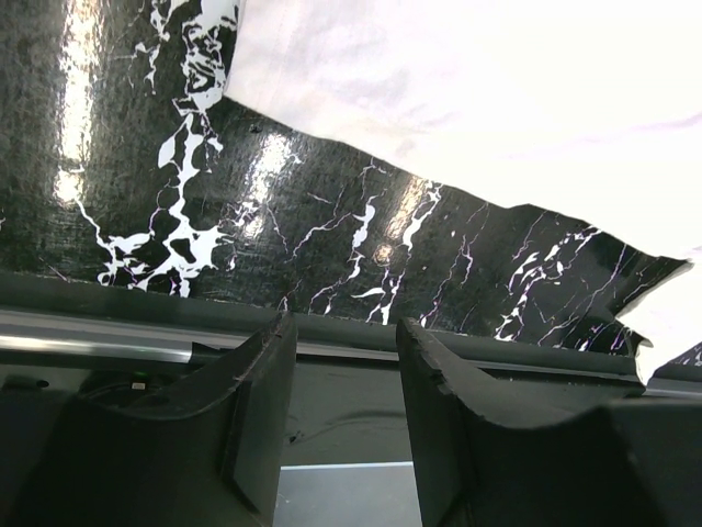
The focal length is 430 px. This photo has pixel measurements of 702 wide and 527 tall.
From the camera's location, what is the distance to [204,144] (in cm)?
20.6

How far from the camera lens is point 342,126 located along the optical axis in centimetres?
21.6

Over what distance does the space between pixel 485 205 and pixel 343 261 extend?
0.10m

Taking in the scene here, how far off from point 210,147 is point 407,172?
10.8cm

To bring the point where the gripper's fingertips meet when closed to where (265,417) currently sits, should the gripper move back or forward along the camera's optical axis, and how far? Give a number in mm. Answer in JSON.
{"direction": "back", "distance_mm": 46}

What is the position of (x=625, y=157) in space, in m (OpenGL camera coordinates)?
(0.178, 0.072, -0.276)

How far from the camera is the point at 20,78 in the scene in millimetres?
171

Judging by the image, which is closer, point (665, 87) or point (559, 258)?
point (665, 87)

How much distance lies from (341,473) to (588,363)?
27.4cm

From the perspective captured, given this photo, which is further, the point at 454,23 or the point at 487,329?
the point at 487,329

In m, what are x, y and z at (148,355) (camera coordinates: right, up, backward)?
(-0.129, -0.055, -0.268)

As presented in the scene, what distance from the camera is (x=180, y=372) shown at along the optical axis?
27.2cm

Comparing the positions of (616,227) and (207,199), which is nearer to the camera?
(207,199)

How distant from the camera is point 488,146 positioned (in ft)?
0.80

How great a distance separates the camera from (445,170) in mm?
248

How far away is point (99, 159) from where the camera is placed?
0.20m

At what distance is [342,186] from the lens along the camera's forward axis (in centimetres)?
24.0

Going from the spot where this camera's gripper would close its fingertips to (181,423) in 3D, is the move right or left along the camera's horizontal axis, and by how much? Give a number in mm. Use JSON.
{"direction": "left", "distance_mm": 20}

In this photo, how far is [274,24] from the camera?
179mm

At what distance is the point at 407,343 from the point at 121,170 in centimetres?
16.0

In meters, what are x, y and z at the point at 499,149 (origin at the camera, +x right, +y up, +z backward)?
(0.085, 0.068, -0.247)

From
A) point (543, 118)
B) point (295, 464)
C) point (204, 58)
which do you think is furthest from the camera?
point (295, 464)

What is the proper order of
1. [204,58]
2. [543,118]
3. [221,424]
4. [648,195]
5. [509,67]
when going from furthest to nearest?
[648,195], [543,118], [509,67], [204,58], [221,424]

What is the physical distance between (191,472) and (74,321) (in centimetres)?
23.6

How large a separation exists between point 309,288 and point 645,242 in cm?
26.8

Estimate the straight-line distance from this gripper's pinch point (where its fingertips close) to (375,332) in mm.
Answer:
171

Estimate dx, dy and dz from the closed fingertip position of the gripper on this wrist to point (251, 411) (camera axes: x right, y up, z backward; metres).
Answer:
(-0.019, -0.011, 0.060)
